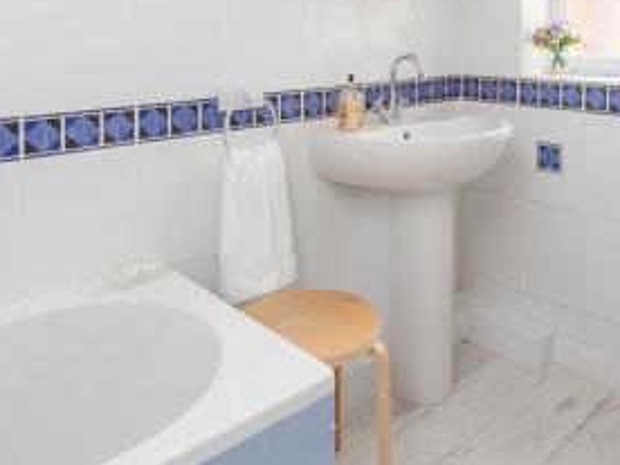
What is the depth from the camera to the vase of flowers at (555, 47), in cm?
252.3
